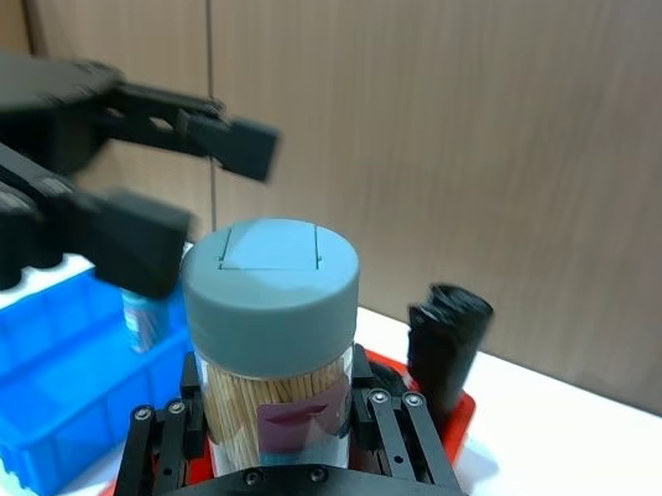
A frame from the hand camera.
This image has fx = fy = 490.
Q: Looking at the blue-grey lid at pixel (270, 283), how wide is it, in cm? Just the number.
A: 3.9
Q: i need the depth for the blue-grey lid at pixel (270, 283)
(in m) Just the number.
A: 0.107
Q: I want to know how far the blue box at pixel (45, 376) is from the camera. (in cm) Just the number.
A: 49.4
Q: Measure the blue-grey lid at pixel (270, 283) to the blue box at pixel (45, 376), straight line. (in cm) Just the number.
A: 47.2
